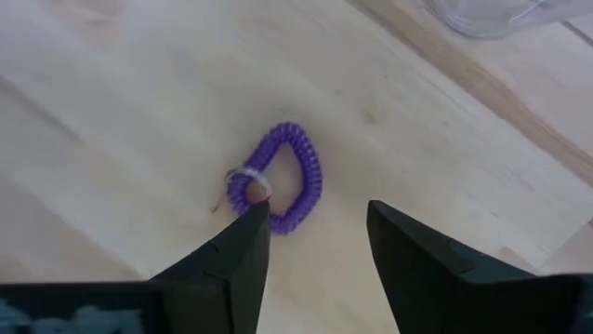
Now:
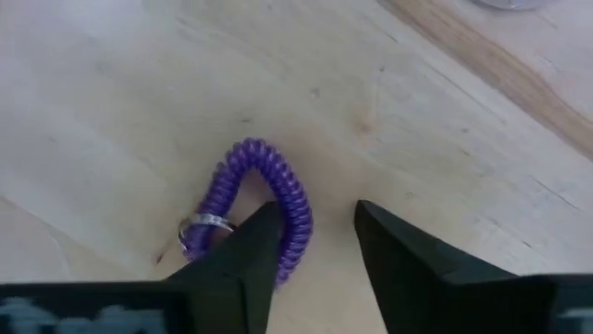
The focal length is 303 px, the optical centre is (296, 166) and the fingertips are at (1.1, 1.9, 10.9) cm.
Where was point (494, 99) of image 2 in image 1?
[469, 101]
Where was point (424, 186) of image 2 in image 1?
[415, 165]
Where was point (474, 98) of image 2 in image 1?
[454, 100]
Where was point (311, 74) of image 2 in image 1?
[333, 79]
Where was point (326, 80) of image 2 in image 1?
[344, 84]
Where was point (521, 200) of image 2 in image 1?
[491, 179]
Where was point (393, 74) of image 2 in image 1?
[394, 81]
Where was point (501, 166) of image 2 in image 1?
[474, 152]
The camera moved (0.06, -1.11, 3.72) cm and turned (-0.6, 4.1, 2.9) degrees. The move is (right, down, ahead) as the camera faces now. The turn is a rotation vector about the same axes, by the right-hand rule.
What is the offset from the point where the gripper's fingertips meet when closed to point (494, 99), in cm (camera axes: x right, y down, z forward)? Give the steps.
Same point in image 1: (469, 101)
Lens distortion: small
Without the rotation = (469, 101) rotated by (0.6, -4.1, -2.9) degrees = (438, 92)
Parallax in x = 438 − 494 = -56 px
Pixels from centre = 438 − 296 = 142 px
Depth = (focal length × move right − pixels from centre × move ahead) / parallax = (303 × 0.06 − 142 × 3.72) / (-56) = (18.18 − 528.24) / (-56) = -510.06 / (-56) = 9.1 cm
Right of the camera = (x − centre x) × depth / focal length = (494 − 296) × 9.1 / 303 = 5.9 cm
Down from the camera = (y − centre y) × depth / focal length = (99 − 166) × 9.1 / 303 = -2.0 cm
Offset = (right, down, depth) − fingertips = (5.9, -2.0, 9.1) − (1.1, 1.9, 10.9) = (4.8, -3.9, -1.8) cm
Between the fingers? no
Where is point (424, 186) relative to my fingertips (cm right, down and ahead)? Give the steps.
Same point in image 1: (415, 165)
Lens distortion: small
Without the rotation = (415, 165) rotated by (0.6, -4.1, -2.9) degrees = (390, 157)
Parallax in x = 390 − 424 = -34 px
Pixels from centre = 390 − 296 = 94 px
Depth = (focal length × move right − pixels from centre × move ahead) / parallax = (303 × 0.06 − 94 × 3.72) / (-34) = (18.18 − 349.68) / (-34) = -331.5 / (-34) = 9.8 cm
Right of the camera = (x − centre x) × depth / focal length = (424 − 296) × 9.8 / 303 = 4.1 cm
Down from the camera = (y − centre y) × depth / focal length = (186 − 166) × 9.8 / 303 = 0.6 cm
Offset = (right, down, depth) − fingertips = (4.1, 0.6, 9.8) − (1.1, 1.9, 10.9) = (3.0, -1.3, -1.1) cm
Between the fingers? maybe
